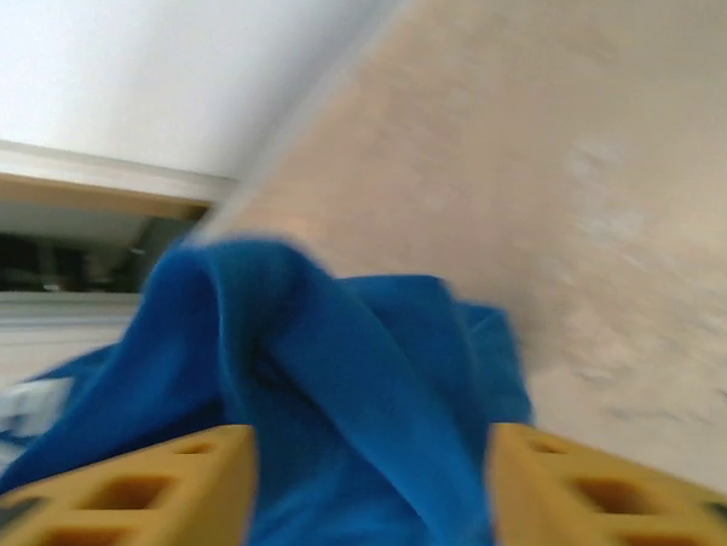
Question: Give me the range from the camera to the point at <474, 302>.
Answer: The depth is 12.2 inches.

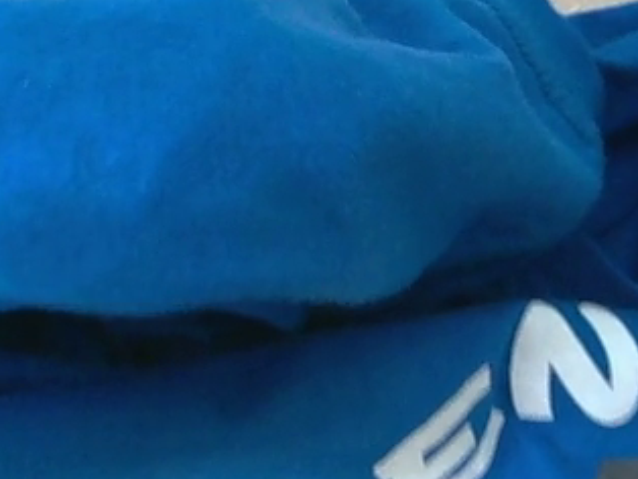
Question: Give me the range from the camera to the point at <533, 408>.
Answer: The depth is 6.4 inches.

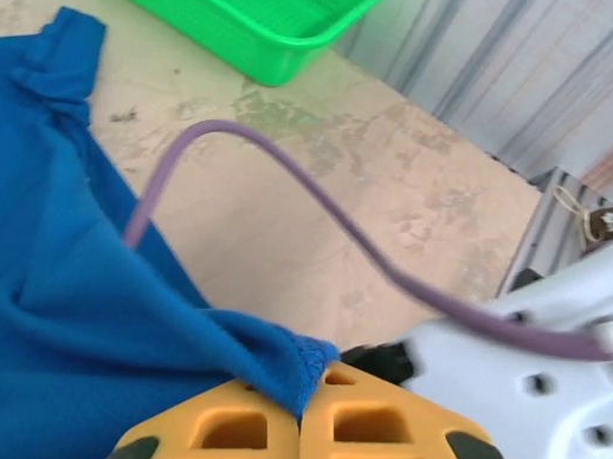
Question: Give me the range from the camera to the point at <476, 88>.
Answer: The depth is 25.9 inches.

